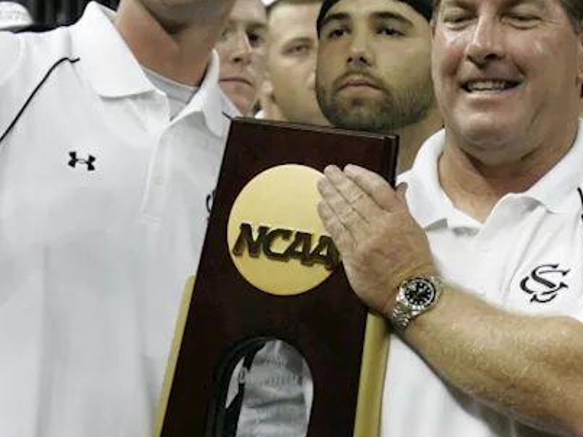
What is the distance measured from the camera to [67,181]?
2.76 metres

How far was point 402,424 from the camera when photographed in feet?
7.99

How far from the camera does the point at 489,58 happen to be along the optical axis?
8.25 feet

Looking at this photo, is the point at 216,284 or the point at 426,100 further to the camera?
the point at 426,100

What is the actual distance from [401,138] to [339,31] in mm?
246

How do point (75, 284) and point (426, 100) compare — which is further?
point (426, 100)

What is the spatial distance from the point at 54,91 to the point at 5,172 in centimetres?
16

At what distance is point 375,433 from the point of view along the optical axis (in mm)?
2381

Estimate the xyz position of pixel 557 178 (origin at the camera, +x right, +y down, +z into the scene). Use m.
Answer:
(0.40, -0.06, 2.57)

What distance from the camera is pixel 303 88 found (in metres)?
4.34

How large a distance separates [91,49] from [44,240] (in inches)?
14.0

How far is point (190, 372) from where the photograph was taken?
2.42 metres

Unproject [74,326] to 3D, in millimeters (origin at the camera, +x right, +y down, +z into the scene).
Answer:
(-347, 172, 2725)

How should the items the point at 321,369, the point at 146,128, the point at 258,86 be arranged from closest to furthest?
the point at 321,369 → the point at 146,128 → the point at 258,86

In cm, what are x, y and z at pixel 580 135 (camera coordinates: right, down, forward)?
(45, -13, 266)

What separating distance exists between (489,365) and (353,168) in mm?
349

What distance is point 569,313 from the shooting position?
2.42 meters

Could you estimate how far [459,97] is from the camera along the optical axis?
2534 millimetres

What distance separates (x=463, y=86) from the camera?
254 centimetres

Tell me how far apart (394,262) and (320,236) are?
13 cm

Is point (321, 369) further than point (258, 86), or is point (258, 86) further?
point (258, 86)

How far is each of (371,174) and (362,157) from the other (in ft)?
0.13

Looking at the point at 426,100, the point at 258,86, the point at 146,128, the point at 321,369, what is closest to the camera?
the point at 321,369
